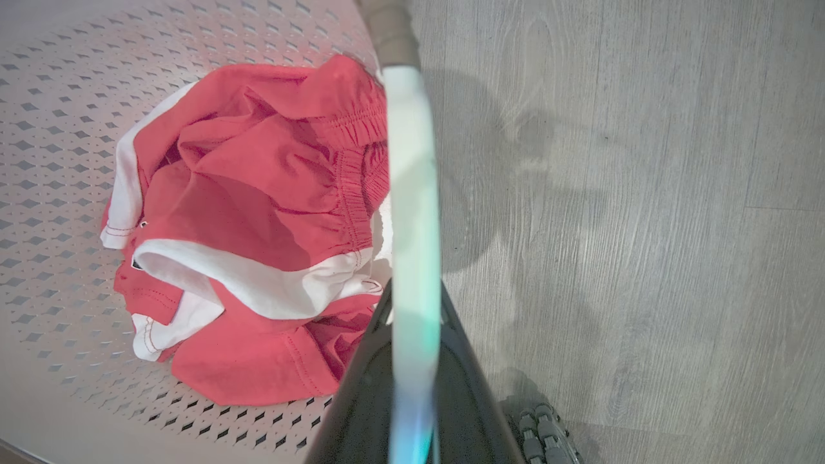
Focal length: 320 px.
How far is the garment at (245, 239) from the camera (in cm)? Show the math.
Real span ≈ 18.4 cm
Edge pixels: (239, 65), (252, 404)
Apparent span = √((252 − 239)² + (404 − 65)²) = 339 px
Distance from the camera = focal length × real span / apparent span = 320 × 18.4 / 339 = 17.4 cm
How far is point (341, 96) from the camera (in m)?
0.154
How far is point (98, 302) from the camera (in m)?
0.200
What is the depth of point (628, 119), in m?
0.377
